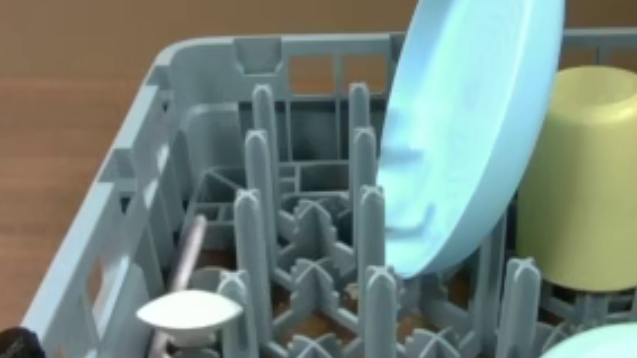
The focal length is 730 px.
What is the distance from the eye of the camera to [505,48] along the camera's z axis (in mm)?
340

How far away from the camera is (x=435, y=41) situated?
0.412 metres

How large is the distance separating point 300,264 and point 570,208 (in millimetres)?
132

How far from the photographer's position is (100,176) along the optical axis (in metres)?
0.313

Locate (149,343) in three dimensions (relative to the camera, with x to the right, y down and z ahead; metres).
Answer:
(-0.072, 0.070, 0.336)

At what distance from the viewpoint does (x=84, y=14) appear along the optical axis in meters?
0.631

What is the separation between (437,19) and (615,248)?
16.7 cm

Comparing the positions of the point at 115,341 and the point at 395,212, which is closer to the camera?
the point at 115,341

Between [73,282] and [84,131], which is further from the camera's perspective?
[84,131]

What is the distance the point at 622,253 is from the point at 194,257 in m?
0.209

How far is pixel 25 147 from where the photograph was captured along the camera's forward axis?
55.7 cm

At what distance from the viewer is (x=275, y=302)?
387mm

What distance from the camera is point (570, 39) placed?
437 millimetres

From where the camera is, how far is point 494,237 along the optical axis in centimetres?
33.1

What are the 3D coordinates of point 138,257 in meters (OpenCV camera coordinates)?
(-0.080, 0.035, 0.347)

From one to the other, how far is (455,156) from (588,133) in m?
0.093

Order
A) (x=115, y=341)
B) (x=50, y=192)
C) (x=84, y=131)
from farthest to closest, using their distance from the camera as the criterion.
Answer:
1. (x=84, y=131)
2. (x=50, y=192)
3. (x=115, y=341)

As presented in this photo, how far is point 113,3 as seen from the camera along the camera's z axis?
62.3 cm

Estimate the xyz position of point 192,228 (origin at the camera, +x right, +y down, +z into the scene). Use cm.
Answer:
(-6.6, 2.6, 40.6)

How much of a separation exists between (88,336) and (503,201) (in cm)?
15.7

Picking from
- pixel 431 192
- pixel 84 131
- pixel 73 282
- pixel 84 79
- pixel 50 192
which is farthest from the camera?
pixel 84 79

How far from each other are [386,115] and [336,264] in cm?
9.1

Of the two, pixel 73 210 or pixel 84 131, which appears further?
pixel 84 131
